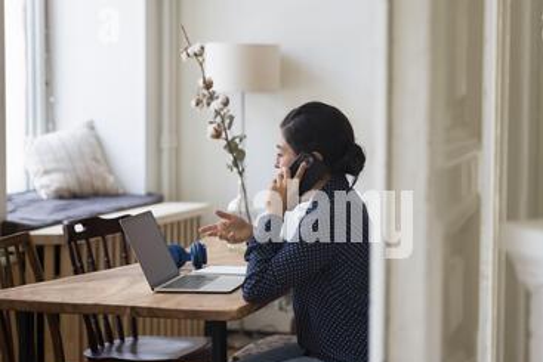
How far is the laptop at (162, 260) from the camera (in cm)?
356.6
